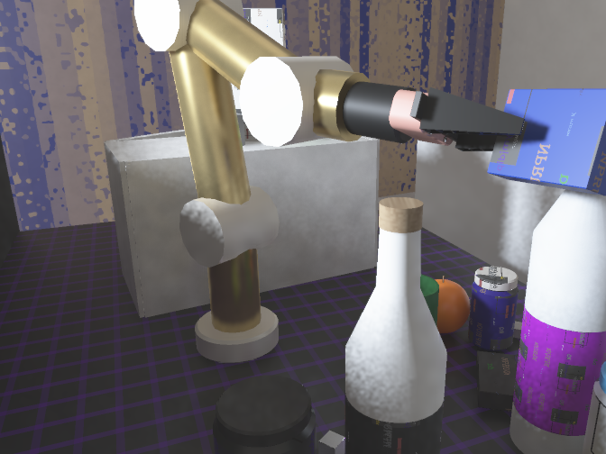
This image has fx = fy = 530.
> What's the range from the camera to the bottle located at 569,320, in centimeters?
~46.9cm
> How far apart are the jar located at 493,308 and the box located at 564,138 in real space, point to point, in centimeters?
~36.1cm
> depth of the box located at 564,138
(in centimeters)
~39.1cm
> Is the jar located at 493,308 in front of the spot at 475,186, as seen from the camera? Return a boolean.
true
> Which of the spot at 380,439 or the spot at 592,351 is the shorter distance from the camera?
the spot at 380,439
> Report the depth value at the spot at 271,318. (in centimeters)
~76.7cm
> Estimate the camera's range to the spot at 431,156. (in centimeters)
~151.8cm
